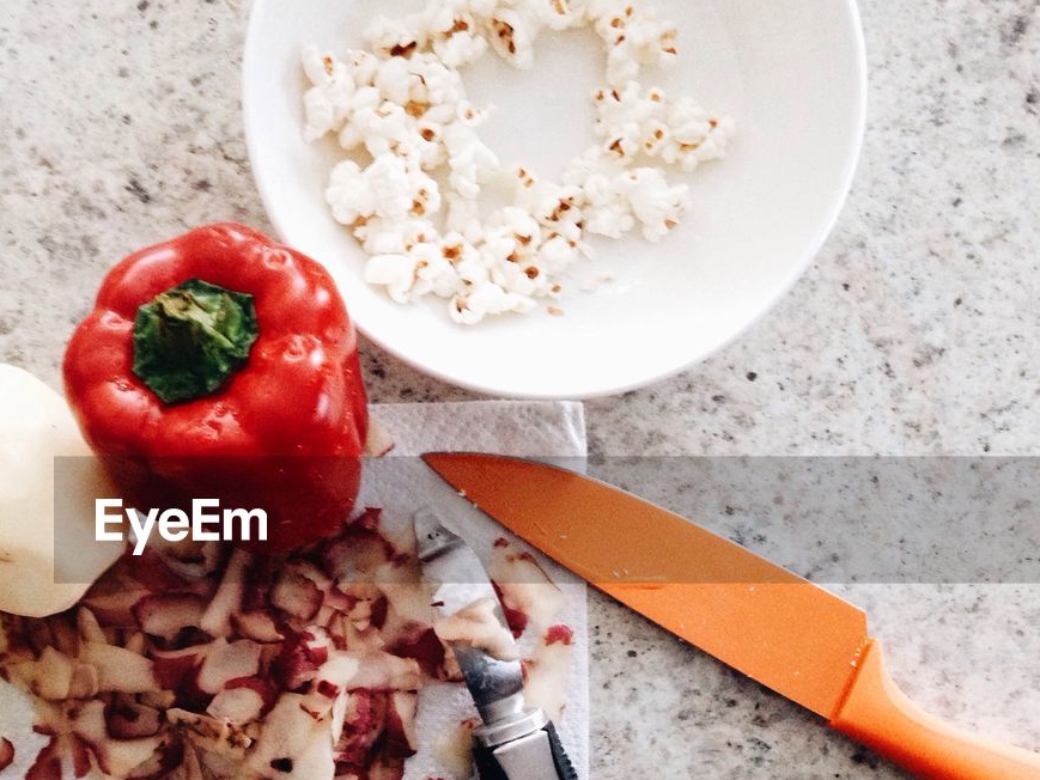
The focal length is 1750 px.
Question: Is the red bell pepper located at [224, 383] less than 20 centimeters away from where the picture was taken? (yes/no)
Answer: No.

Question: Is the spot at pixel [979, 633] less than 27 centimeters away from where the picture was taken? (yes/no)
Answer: No.

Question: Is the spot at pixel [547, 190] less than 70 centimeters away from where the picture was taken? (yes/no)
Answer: Yes.

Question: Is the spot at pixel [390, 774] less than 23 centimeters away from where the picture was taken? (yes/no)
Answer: No.

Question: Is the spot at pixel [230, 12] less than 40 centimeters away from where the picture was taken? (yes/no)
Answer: No.

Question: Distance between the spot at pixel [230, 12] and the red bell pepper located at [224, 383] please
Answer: 0.155 meters.

